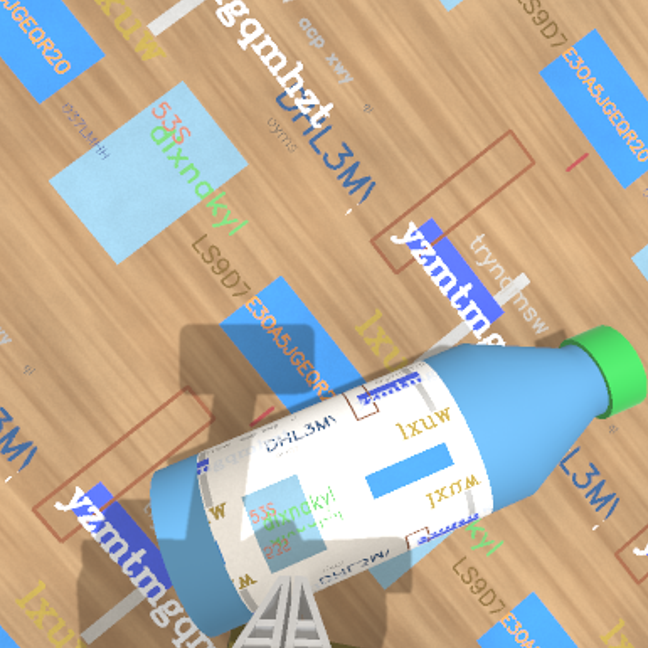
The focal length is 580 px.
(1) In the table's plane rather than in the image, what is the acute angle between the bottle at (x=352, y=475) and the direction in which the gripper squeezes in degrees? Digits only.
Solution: 23
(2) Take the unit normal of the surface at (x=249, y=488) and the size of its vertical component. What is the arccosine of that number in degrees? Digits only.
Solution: 34
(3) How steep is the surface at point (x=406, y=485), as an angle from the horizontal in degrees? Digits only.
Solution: 2
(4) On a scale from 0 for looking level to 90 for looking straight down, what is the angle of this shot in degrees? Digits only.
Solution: 85
